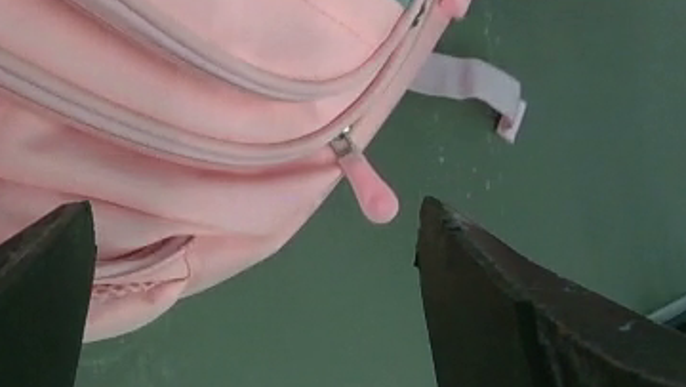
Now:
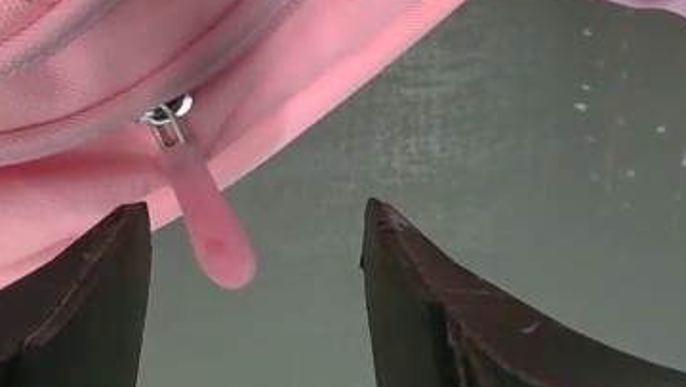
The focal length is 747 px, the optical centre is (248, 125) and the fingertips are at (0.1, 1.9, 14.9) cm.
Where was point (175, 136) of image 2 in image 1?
[349, 147]
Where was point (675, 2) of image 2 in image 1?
[478, 93]
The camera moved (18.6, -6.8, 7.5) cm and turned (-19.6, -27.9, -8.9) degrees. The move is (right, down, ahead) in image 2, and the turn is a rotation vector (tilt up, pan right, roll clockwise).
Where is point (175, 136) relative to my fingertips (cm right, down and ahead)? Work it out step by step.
Match in image 1: (349, 147)
Lens distortion: small
Without the rotation = (349, 147) rotated by (19.6, 27.9, 8.9) degrees = (821, -91)
Parallax in x = 821 - 175 = 646 px
Pixels from centre = 821 - 248 = 573 px
Depth = (focal length · move right - pixels from centre · move ahead) / parallax = (747 · 18.6 - 573 · 7.5) / 646 = (13894.2 - 4297.5) / 646 = 9596.7 / 646 = 14.9 cm
Right of the camera = (x - centre x) · depth / focal length = (175 - 248) · 14.9 / 747 = -1.5 cm
Down from the camera = (y - centre y) · depth / focal length = (136 - 125) · 14.9 / 747 = 0.2 cm
From the fingertips = (right, down, depth) - fingertips = (-1.5, 0.2, 14.9) - (0.1, 1.9, 14.9) = (-1.6, -1.7, 0.0) cm
Is that point where the fingertips would close? maybe
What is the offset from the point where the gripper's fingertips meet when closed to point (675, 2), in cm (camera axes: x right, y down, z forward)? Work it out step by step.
Match in image 1: (478, 93)
Lens distortion: small
Without the rotation = (478, 93) rotated by (19.6, 27.9, 8.9) degrees = (1076, -154)
Parallax in x = 1076 - 675 = 401 px
Pixels from centre = 1076 - 248 = 828 px
Depth = (focal length · move right - pixels from centre · move ahead) / parallax = (747 · 18.6 - 828 · 7.5) / 401 = (13894.2 - 6210) / 401 = 7684.2 / 401 = 19.2 cm
Right of the camera = (x - centre x) · depth / focal length = (675 - 248) · 19.2 / 747 = 11.0 cm
Down from the camera = (y - centre y) · depth / focal length = (2 - 125) · 19.2 / 747 = -3.2 cm
From the fingertips = (right, down, depth) - fingertips = (11.0, -3.2, 19.2) - (0.1, 1.9, 14.9) = (10.9, -5.1, 4.3) cm
Is that point where the fingertips would close? no
